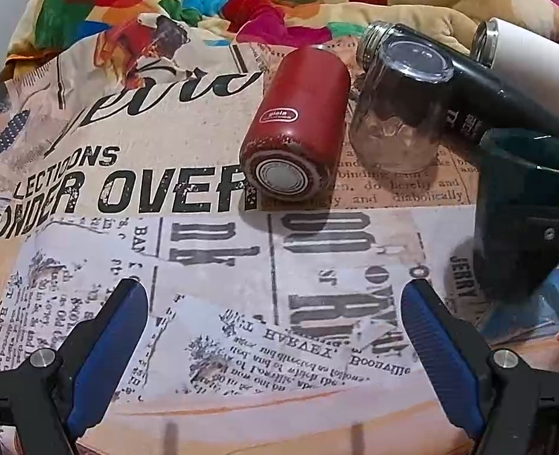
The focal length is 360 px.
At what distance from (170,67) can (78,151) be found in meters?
0.199

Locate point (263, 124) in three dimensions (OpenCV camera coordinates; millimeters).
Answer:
(-9, -60, 205)

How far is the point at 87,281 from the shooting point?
0.691 ft

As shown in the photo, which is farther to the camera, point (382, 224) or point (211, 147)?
point (211, 147)

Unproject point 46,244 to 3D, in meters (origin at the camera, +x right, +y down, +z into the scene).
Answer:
(-0.170, 0.017, 0.226)

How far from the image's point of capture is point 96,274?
214mm

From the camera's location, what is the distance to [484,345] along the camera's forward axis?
7.8cm

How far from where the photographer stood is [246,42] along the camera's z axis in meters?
0.489

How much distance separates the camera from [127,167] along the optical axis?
0.264 meters

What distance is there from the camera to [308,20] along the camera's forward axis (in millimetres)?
575

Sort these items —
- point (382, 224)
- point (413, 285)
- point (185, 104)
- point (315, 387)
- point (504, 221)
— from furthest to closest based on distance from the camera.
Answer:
point (185, 104)
point (382, 224)
point (315, 387)
point (504, 221)
point (413, 285)

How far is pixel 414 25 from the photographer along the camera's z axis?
546mm

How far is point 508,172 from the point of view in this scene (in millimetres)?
140

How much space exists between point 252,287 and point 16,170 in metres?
0.366

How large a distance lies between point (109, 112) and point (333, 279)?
25.4 cm

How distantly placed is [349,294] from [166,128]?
20.1 cm

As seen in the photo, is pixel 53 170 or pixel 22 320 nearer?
pixel 22 320

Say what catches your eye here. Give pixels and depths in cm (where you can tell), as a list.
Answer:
- black flask [486, 102]: 23.4 cm
- white flask [545, 73]: 24.4 cm
- red flask [298, 126]: 20.0 cm
- upside-down clear glass [403, 114]
